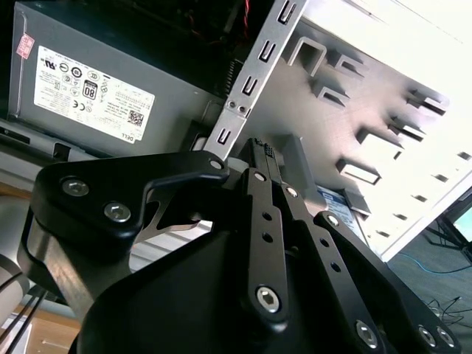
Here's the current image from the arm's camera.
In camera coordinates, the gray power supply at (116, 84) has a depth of 194 mm.
